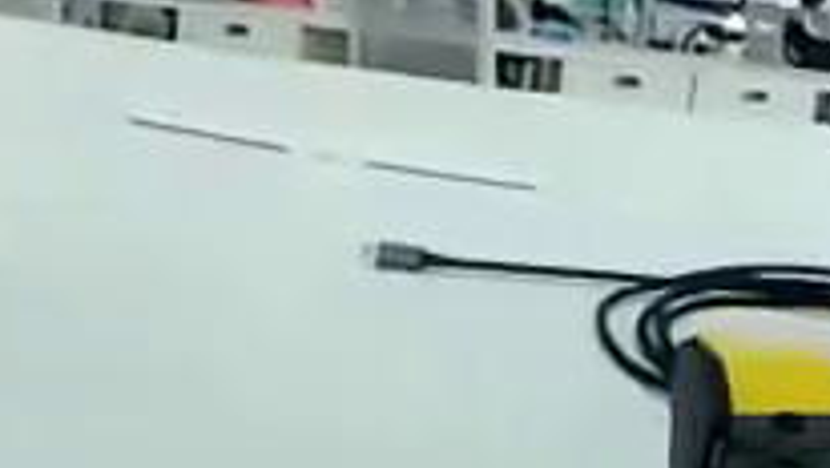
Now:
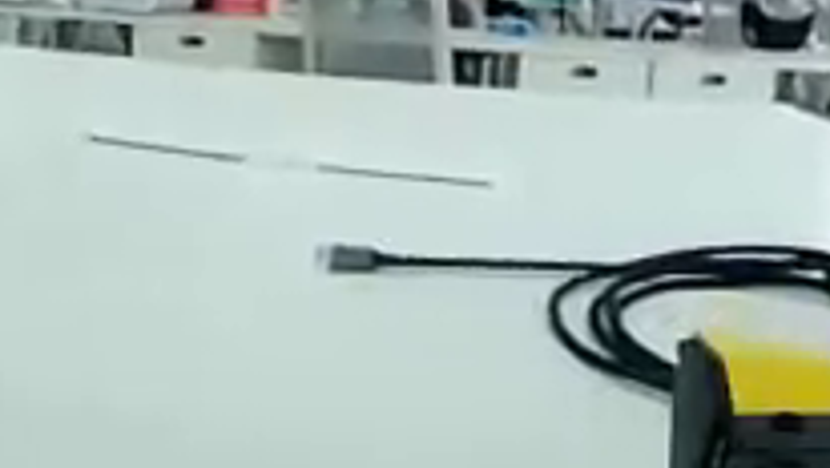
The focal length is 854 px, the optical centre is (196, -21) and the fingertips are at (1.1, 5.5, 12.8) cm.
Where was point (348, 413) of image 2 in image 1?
[385, 415]
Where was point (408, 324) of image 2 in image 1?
[447, 325]
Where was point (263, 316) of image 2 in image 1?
[299, 311]
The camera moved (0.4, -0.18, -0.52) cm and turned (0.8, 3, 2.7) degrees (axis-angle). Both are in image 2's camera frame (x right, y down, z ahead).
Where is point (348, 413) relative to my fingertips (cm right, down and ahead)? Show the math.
In image 1: (385, 415)
Lens distortion: too large to triangulate
Estimated depth ≈ 22.2 cm
Right of the camera ≈ 4.4 cm
Down from the camera ≈ 12.6 cm
Offset = (right, down, depth) − fingertips = (4.4, 12.6, 22.2) − (1.1, 5.5, 12.8) = (3.3, 7.1, 9.4) cm
Is that point where the fingertips would close? no
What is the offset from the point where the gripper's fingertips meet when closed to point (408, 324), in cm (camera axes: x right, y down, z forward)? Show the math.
In image 1: (447, 325)
Lens distortion: too large to triangulate
Estimated depth ≈ 29.2 cm
Right of the camera ≈ 7.9 cm
Down from the camera ≈ 12.8 cm
Offset = (right, down, depth) − fingertips = (7.9, 12.8, 29.2) − (1.1, 5.5, 12.8) = (6.8, 7.3, 16.4) cm
Is that point where the fingertips would close? no
